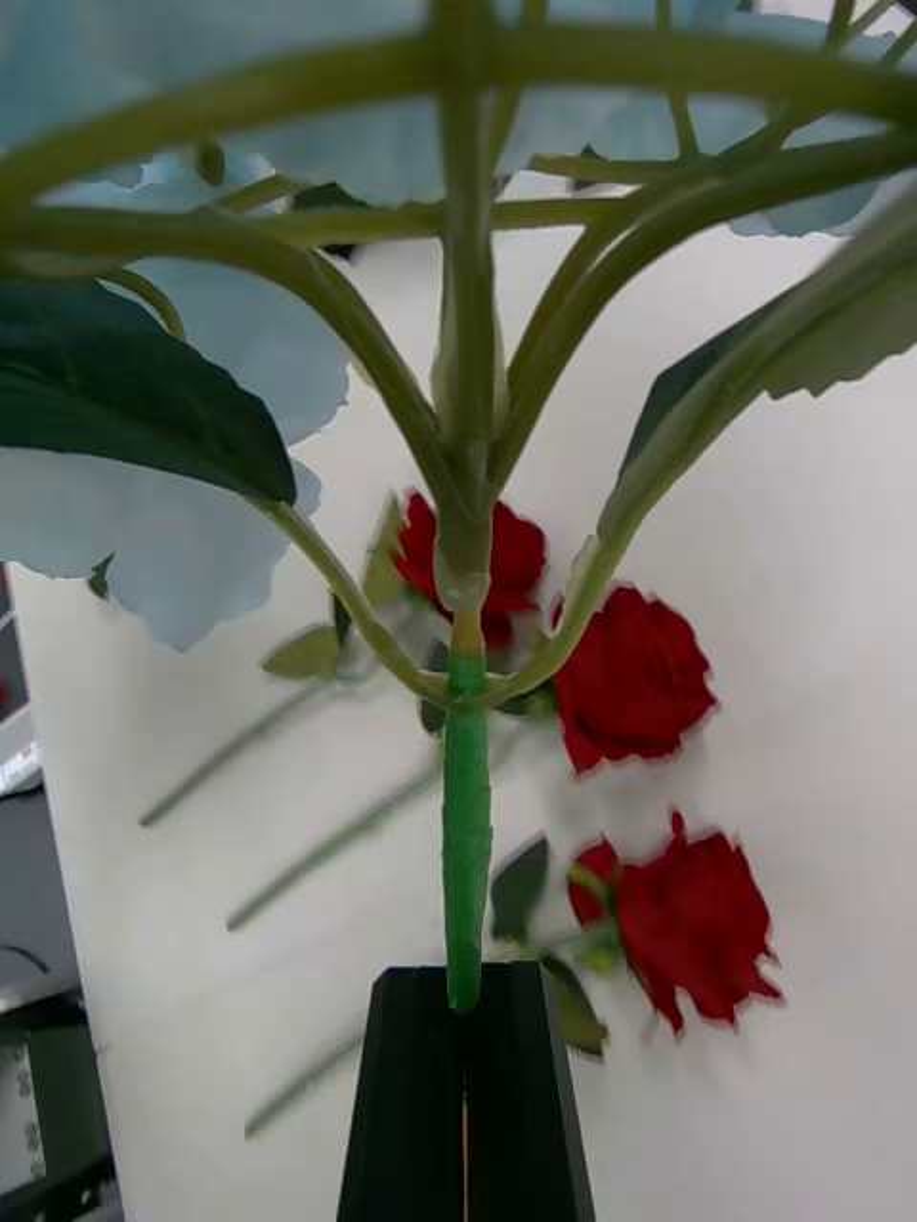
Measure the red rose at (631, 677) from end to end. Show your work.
Real size ≈ 8.0 cm
Opposite edges: (614, 588), (647, 756)
Apparent size = √((647 - 614)² + (756 - 588)²) = 171 px
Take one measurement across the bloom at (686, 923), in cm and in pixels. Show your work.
Real size ≈ 6.2 cm
Opposite edges: (625, 954), (756, 888)
Apparent size = √((756 - 625)² + (954 - 888)²) = 147 px
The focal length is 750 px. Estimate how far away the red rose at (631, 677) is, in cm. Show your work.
Distance from the camera = focal length × real size / apparent size = 750 × 8.0 / 171 = 35.1 cm
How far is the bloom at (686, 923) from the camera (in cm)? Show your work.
Distance from the camera = focal length × real size / apparent size = 750 × 6.2 / 147 = 31.6 cm
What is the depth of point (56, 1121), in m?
0.533
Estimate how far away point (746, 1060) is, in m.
0.332
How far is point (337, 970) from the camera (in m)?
0.413
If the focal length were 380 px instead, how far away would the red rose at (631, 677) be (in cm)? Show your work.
Distance from the camera = focal length × real size / apparent size = 380 × 8.0 / 171 = 17.8 cm
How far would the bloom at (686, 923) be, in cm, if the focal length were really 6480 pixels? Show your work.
Distance from the camera = focal length × real size / apparent size = 6480 × 6.2 / 147 = 273.3 cm
